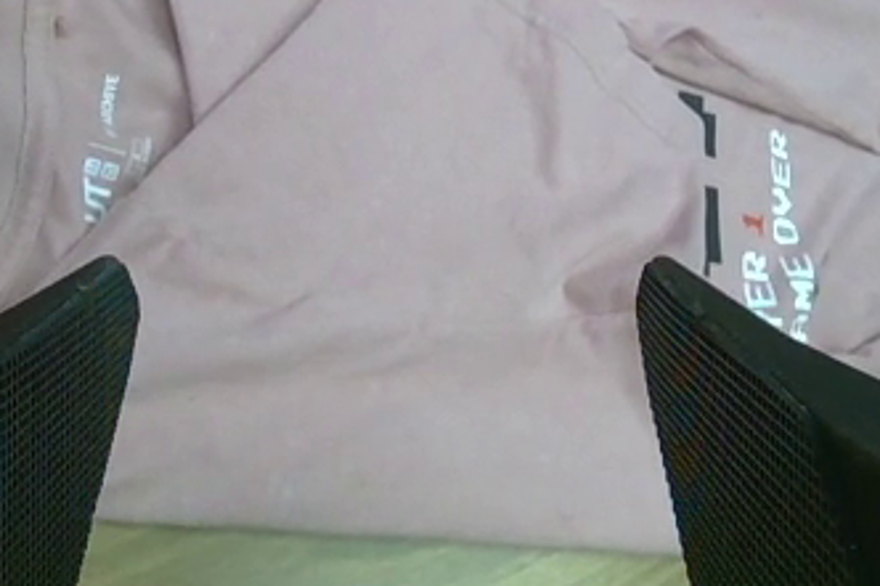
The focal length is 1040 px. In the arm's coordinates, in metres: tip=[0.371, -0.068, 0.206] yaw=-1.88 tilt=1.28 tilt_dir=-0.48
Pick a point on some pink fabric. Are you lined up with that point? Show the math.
Pink fabric: at (314, 59)
Spot straight below the gripper: (93, 411)
Error right in the image ~ 0.060 m
Error up in the image ~ 0.122 m
Image right, in the arm's axes = (cos(yaw), sin(yaw)) = (cos(-1.88), sin(-1.88)) = (-0.304, -0.953)
Image up, in the arm's axes = (-sin(yaw), cos(yaw)) = (0.953, -0.304)
Move = error right * image right + error up * image up = 0.060 * (-0.304, -0.953) + 0.122 * (0.953, -0.304) = (0.098, -0.094) m
New position = tip + move = (0.371, -0.068) + (0.098, -0.094) = (0.469, -0.162) m
Length of the move = sqrt(0.098**2 + (-0.094)**2) = 0.136 m
Lined up (within 0.02 m)? 0.136 >= 0.02, so no
